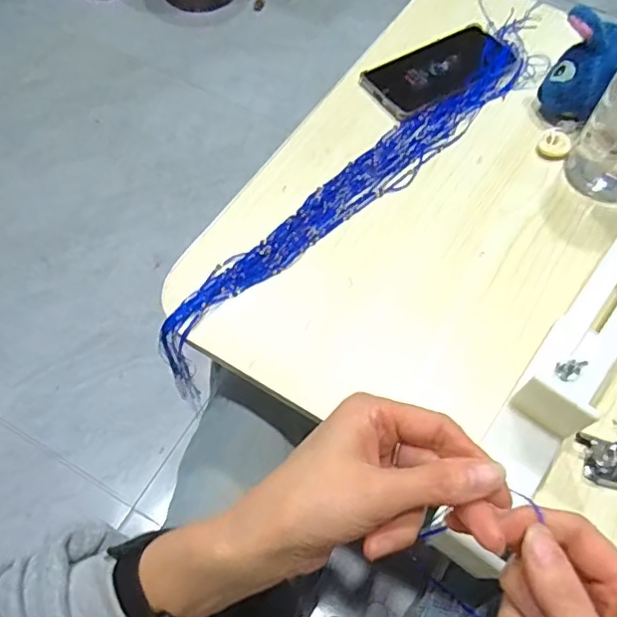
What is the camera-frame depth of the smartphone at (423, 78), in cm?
60.8
